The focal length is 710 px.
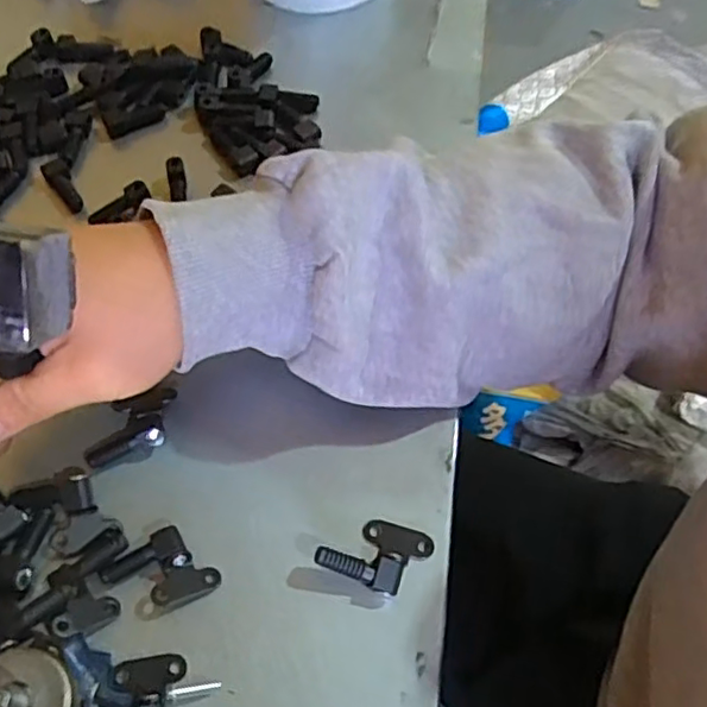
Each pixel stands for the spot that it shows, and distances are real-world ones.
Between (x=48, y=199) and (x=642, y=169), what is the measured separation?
11.55 inches

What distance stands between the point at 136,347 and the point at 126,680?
0.130 metres

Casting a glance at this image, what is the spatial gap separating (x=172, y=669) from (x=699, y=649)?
7.75 inches

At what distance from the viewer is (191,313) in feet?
0.854

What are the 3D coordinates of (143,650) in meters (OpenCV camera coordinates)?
(-0.085, 0.119, 0.266)

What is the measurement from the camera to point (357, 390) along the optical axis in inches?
12.01

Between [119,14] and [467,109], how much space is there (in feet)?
0.777

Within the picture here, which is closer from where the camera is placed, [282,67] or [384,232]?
[384,232]

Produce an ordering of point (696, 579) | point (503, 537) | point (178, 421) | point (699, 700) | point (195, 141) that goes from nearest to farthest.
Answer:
point (699, 700)
point (696, 579)
point (178, 421)
point (195, 141)
point (503, 537)

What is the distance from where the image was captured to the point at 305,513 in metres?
0.303

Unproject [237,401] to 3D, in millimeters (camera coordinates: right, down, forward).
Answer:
(-56, 23, 326)

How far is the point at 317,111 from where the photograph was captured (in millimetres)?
428

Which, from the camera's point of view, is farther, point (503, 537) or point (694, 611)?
point (503, 537)

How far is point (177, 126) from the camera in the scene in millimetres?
421

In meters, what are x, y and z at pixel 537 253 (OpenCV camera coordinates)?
(0.071, -0.038, 0.300)

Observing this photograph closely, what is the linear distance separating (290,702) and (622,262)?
22.0 centimetres

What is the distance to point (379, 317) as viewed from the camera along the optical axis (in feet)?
0.980

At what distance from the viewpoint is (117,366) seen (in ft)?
0.837

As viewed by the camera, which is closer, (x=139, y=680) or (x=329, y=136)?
(x=139, y=680)

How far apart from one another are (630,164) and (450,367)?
0.356 feet

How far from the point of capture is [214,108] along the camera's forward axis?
16.29 inches

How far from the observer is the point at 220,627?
0.903ft

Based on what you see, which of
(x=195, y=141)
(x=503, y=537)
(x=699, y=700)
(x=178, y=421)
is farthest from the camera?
(x=503, y=537)
